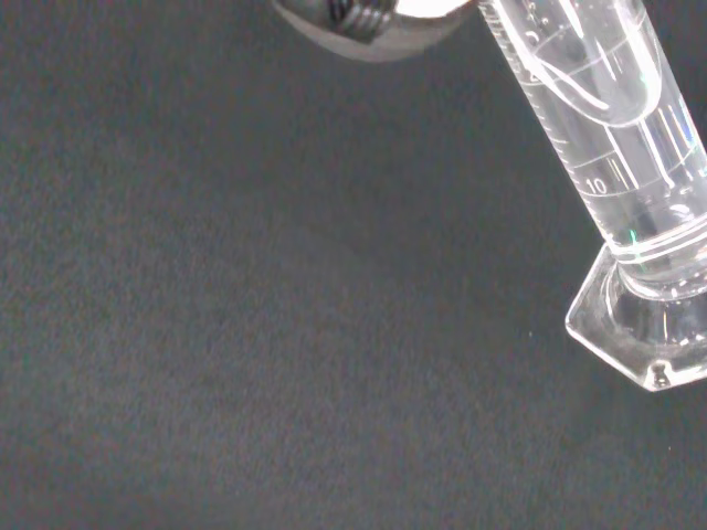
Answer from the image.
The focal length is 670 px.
Where along the depth axis is the spot at x=520, y=515, counting from the camera? Reply in plain English.
The spot at x=520, y=515 sits 29.8cm from the camera.
How far from the camera would you say the spot at x=255, y=191 is? Reply in plain English.
The spot at x=255, y=191 sits 26.7cm from the camera.
Where along the depth axis is the spot at x=208, y=370, counting from the camera? Reply in plain English.
The spot at x=208, y=370 sits 27.9cm from the camera.
What depth does the camera see the spot at x=422, y=289 at? Reply in plain English.
From the lens, the spot at x=422, y=289 is about 27.8cm away.
Give me the direct distance from the spot at x=208, y=370 to the spot at x=422, y=289. Reply in plain English.
The spot at x=208, y=370 and the spot at x=422, y=289 sit about 9.5cm from each other.
How far away does the spot at x=262, y=453 sit from the point where this was shot? Reply in plain English.
The distance from the camera to the spot at x=262, y=453 comes out to 28.7cm.
What's the distance to the spot at x=516, y=293 from the camera position? Reply in plain English.
The distance from the camera to the spot at x=516, y=293 comes out to 28.0cm.
In this picture, how far from the camera is the spot at x=429, y=96? Reply in plain English.
The picture puts the spot at x=429, y=96 at a depth of 26.4cm.
